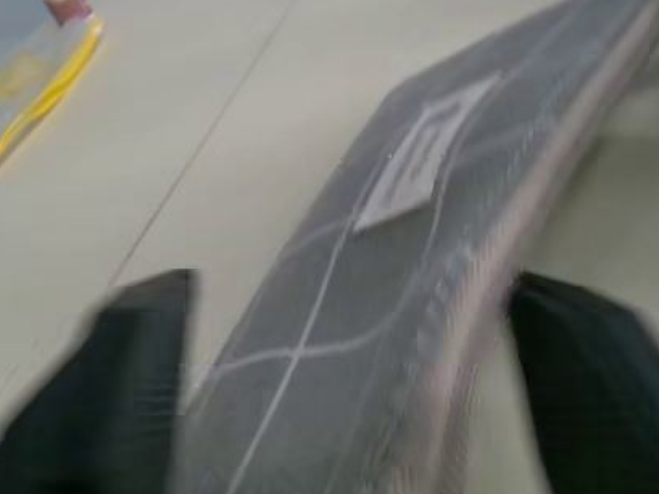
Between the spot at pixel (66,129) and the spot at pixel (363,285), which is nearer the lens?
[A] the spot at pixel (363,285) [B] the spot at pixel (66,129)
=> A
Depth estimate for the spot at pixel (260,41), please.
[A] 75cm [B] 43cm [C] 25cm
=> B
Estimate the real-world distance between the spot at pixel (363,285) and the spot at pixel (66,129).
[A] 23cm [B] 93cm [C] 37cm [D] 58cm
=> C
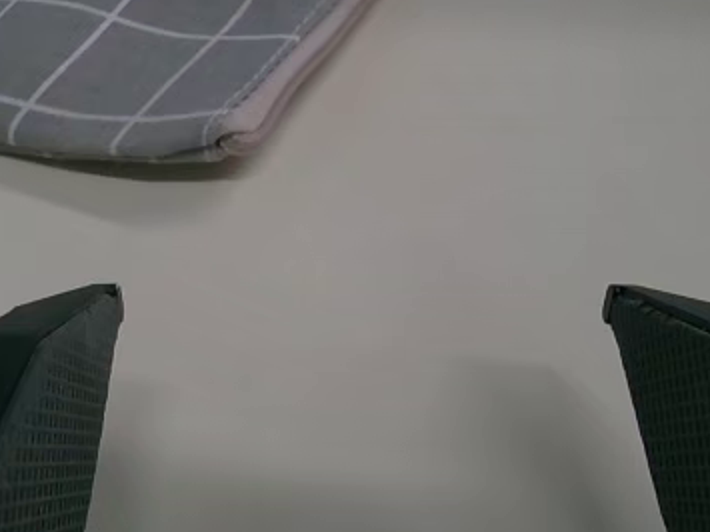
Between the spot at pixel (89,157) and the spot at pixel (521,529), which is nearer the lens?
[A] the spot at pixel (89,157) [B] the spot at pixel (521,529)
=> B
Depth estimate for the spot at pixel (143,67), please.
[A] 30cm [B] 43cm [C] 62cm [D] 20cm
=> D
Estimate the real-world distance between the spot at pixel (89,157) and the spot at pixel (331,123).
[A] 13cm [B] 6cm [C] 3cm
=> B
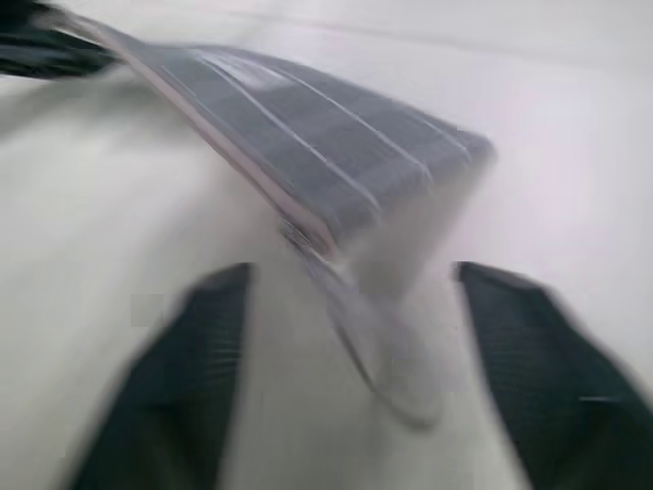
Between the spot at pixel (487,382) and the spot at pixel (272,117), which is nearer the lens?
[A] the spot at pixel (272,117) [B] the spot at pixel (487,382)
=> B
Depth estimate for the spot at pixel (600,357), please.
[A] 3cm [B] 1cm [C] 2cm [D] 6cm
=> D
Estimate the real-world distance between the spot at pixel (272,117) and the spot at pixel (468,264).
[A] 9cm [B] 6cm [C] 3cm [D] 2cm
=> A
